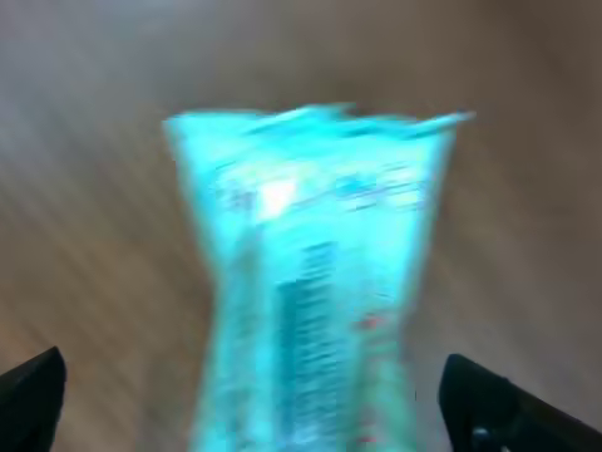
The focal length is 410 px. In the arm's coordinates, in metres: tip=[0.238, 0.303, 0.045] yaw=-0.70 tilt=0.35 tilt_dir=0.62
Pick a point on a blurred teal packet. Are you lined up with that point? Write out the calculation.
Blurred teal packet: pixel (311, 315)
Going straight down, the gripper lands at: (244, 334)
Error right in the image: about 0.020 m
Error up in the image: about 0.006 m
Image right, in the arm's axes = (cos(yaw), sin(yaw)) = (cos(-0.70), sin(-0.70)) = (0.765, -0.644)
Image up, in the arm's axes = (-sin(yaw), cos(yaw)) = (0.644, 0.765)
Move = error right * image right + error up * image up = 0.020 * (0.765, -0.644) + 0.006 * (0.644, 0.765) = (0.019, -0.008) m
Target = tip + move = (0.238, 0.303) + (0.019, -0.008) = (0.257, 0.295) m
Length of the move = sqrt(0.019^2 + (-0.008)^2) = 0.021 m
Lined up (within 0.02 m)? 0.021 >= 0.02, so no
